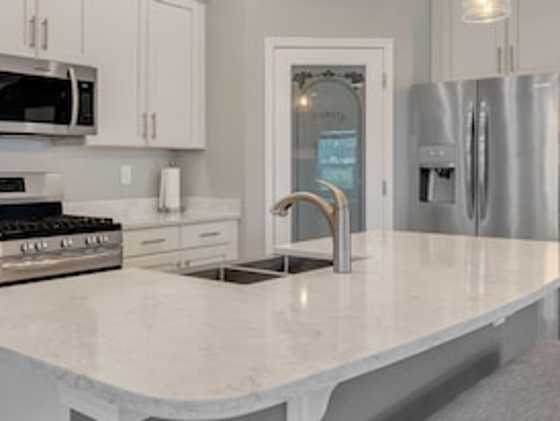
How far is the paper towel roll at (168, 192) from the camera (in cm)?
462.9
